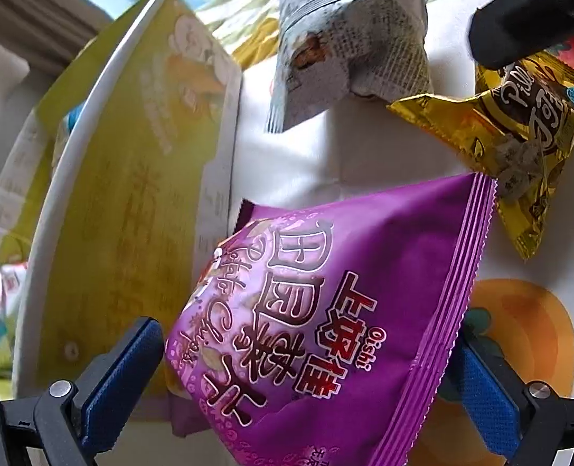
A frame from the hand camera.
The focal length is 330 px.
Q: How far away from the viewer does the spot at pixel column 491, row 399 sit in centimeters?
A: 6.7 cm, roughly.
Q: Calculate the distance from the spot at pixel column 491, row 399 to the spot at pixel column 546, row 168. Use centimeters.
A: Straight line: 9.6 cm.
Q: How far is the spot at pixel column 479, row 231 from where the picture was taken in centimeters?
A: The spot at pixel column 479, row 231 sits about 7.9 cm away.
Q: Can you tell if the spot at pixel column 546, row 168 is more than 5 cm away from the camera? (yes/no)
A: Yes.
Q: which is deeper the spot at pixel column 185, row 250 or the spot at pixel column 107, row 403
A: The spot at pixel column 185, row 250 is further away.
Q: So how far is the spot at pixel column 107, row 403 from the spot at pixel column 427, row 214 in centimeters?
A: Just about 10.4 cm.
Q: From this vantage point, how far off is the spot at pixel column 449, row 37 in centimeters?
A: Depth: 19.1 cm.
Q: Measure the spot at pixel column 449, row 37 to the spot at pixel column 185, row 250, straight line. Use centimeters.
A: Somewhere around 24.0 cm.
